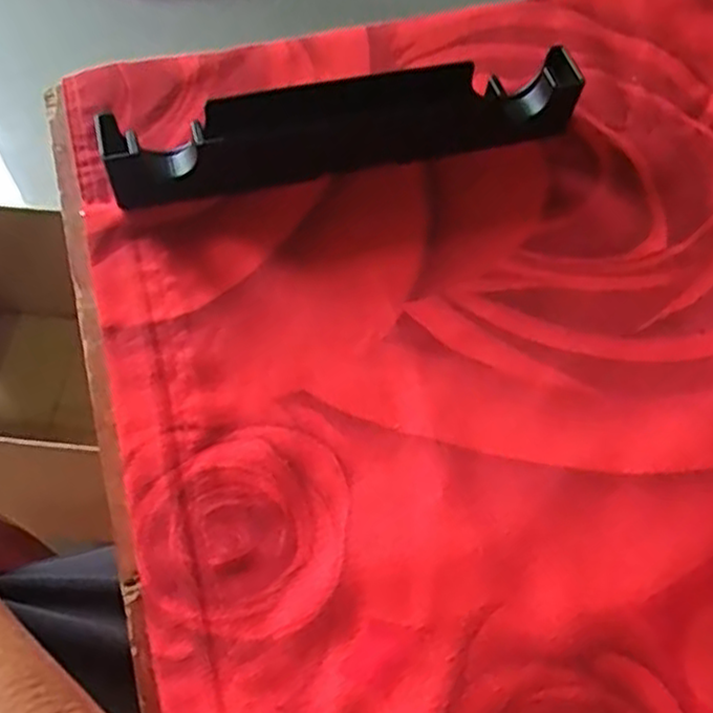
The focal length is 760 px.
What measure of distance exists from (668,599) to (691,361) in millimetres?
92

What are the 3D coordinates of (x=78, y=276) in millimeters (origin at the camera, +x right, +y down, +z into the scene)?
(-106, -31, 291)

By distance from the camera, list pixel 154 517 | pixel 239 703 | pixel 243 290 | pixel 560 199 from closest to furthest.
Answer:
pixel 239 703
pixel 154 517
pixel 243 290
pixel 560 199

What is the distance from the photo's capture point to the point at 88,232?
0.977 feet

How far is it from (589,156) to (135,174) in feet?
0.635

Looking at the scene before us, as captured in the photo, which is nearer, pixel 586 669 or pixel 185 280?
pixel 586 669

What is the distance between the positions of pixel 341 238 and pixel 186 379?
0.277 feet

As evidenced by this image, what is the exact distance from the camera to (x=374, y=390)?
0.276 m

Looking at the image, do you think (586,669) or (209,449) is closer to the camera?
(586,669)

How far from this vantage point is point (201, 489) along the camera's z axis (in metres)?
0.256

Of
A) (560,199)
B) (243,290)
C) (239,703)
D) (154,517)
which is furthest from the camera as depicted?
(560,199)

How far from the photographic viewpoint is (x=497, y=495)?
255 mm

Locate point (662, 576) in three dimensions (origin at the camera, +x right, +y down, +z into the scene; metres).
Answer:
(0.098, 0.071, 0.246)

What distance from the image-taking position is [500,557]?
0.244m

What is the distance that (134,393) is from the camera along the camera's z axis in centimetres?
27.1

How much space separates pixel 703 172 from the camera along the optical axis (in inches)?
13.09

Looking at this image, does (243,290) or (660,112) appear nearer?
(243,290)

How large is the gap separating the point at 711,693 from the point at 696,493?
0.208 feet

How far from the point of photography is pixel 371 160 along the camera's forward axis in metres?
0.324

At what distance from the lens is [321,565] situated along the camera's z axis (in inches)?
9.61

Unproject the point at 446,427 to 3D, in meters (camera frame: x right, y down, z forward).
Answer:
(0.032, 0.025, 0.269)

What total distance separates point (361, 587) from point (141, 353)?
4.51 inches

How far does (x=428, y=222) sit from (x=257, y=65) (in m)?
0.116
